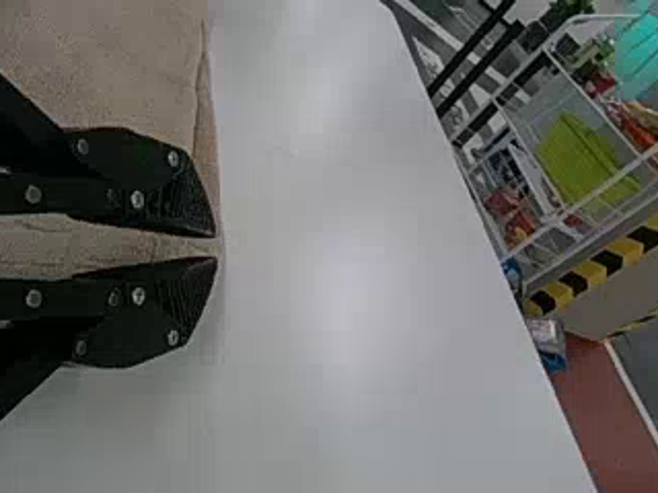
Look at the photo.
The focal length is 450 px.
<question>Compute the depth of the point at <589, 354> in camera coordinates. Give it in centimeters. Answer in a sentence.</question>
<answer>In camera coordinates, the point at <589, 354> has a depth of 261.5 centimeters.</answer>
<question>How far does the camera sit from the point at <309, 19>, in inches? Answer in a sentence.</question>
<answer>The z-distance from the camera to the point at <309, 19> is 25.1 inches.</answer>
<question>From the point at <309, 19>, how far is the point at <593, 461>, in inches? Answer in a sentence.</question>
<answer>The actual distance between the point at <309, 19> and the point at <593, 461> is close to 88.7 inches.</answer>
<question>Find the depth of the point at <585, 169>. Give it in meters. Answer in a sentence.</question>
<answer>Along the camera's viewing axis, the point at <585, 169> is 1.478 meters out.</answer>
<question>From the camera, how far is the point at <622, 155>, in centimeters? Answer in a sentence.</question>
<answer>Seen from the camera, the point at <622, 155> lies at a depth of 160.3 centimeters.</answer>
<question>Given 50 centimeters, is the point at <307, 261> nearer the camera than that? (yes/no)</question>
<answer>yes</answer>
